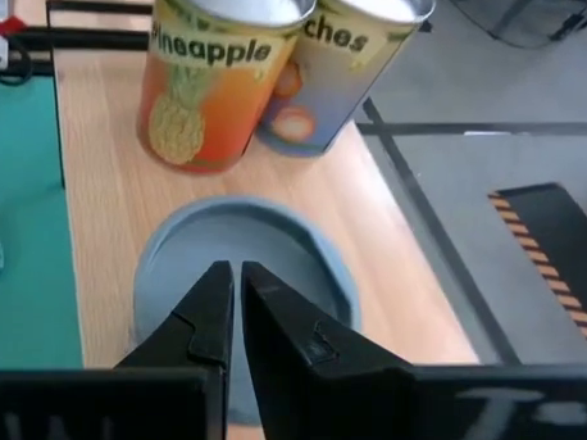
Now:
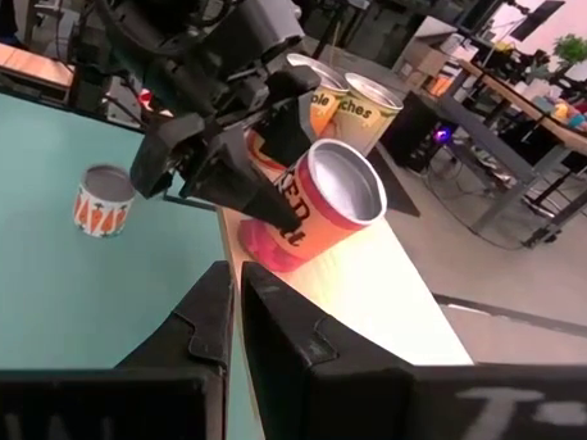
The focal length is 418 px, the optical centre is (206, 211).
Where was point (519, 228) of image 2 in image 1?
[548, 20]
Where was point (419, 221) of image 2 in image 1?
[431, 36]
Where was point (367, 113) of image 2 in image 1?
[358, 41]
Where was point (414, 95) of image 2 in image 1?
out of view
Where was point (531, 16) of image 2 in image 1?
out of view
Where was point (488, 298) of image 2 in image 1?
[509, 115]
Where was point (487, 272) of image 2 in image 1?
[508, 83]
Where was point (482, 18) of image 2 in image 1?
out of view
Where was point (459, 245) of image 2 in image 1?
[477, 57]
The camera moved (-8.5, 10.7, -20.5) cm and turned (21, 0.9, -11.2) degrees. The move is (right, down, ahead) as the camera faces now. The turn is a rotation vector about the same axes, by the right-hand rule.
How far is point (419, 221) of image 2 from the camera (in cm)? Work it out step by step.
In image 1: (431, 36)
Lens distortion: small
Without the rotation = (431, 36) rotated by (-21, -0.9, 11.2) degrees = (423, 240)
Disparity in y = 240 − 221 = 19 px
Pixels from centre = 240 − 211 = 29 px
Depth = (focal length × move down − pixels from centre × move ahead) / disparity = (418 × 10.7 − 29 × (-20.5)) / 19 = (4472.6 − (-594.5)) / 19 = 5067.1 / 19 = 266.7 cm
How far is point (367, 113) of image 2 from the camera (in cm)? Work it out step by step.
In image 1: (358, 41)
Lens distortion: small
Without the rotation = (358, 41) rotated by (-21, -0.9, 11.2) degrees = (355, 231)
Disparity in y = 231 − 113 = 118 px
Pixels from centre = 231 − 211 = 20 px
Depth = (focal length × move down − pixels from centre × move ahead) / disparity = (418 × 10.7 − 20 × (-20.5)) / 118 = (4472.6 − (-410)) / 118 = 4882.6 / 118 = 41.4 cm
